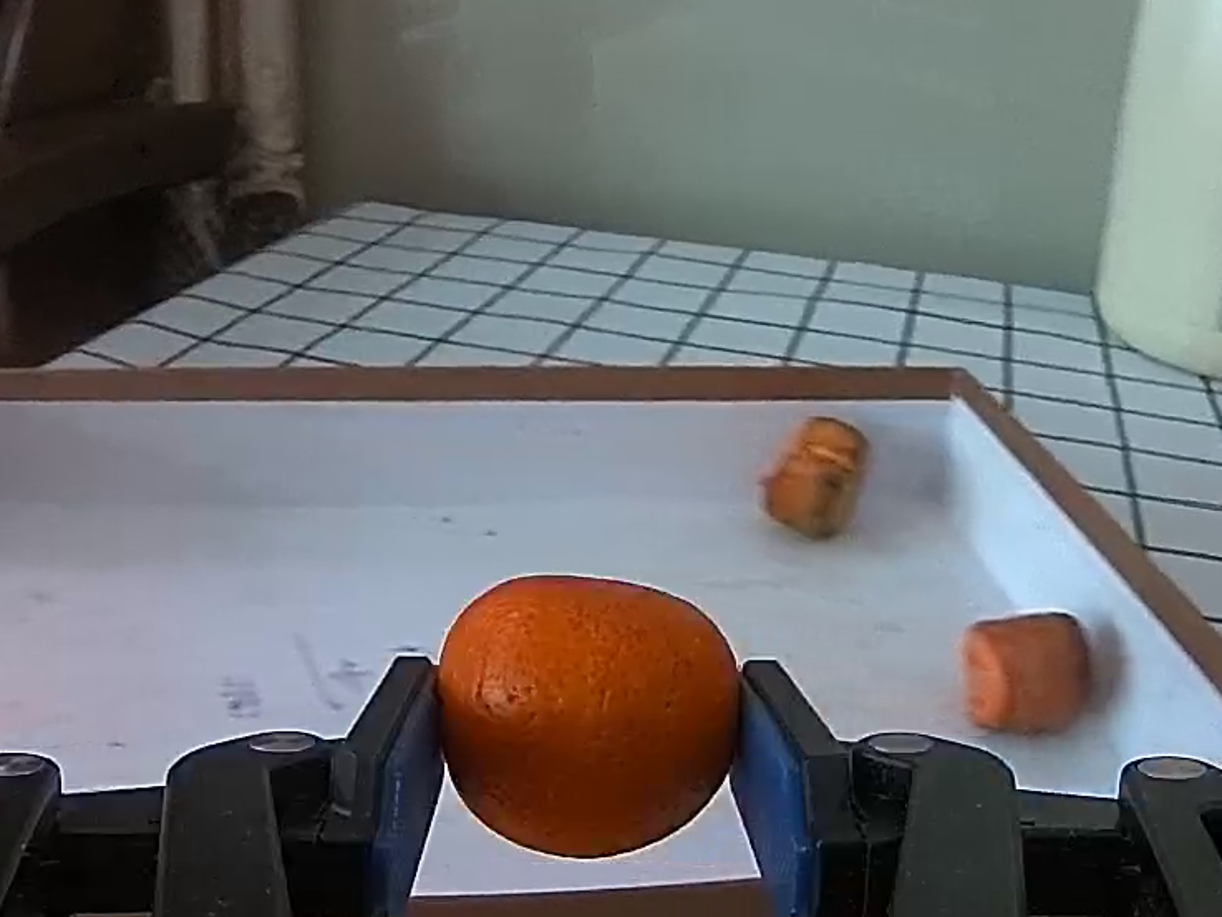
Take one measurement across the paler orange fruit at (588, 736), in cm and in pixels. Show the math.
Real span: about 3.2 cm
Endpoints: (588, 577), (588, 856)
Span in the image = 856 - 577 = 279 px
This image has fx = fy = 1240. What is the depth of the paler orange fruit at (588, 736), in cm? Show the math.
Depth = focal length * real span / span in the image = 1240 * 3.2 / 279 = 14.2 cm
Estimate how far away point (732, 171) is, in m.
0.690
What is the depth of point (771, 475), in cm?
36.2
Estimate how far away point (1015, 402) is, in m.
0.481
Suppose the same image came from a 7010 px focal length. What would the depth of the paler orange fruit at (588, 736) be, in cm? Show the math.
Depth = focal length * real span / span in the image = 7010 * 3.2 / 279 = 80.4 cm
